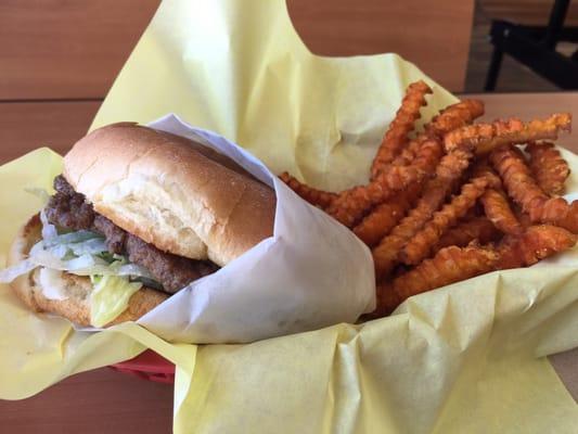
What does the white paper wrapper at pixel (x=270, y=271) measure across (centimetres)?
10.8 cm
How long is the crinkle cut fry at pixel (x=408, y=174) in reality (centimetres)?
10.5 cm
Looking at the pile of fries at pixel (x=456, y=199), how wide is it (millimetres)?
128 mm
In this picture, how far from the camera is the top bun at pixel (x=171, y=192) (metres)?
0.410 m
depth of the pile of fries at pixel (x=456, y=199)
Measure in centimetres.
50.1 cm
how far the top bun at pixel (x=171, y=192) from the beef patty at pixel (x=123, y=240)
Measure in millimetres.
41 mm
